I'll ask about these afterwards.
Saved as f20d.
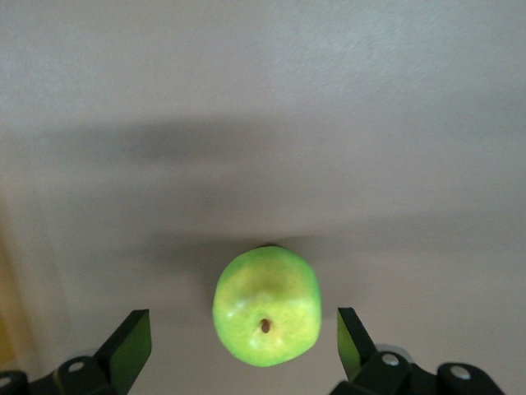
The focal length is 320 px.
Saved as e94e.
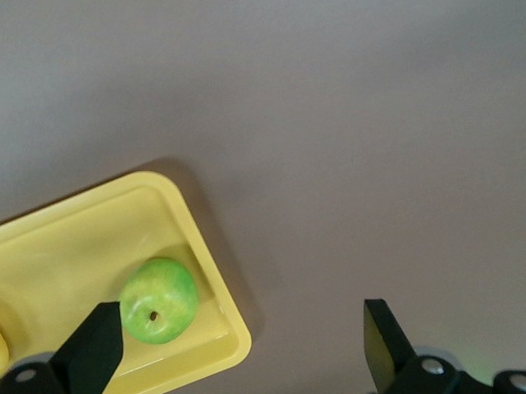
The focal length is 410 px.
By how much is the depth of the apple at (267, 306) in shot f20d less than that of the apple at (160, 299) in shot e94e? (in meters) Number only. 0.204
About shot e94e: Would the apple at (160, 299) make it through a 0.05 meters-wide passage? No.
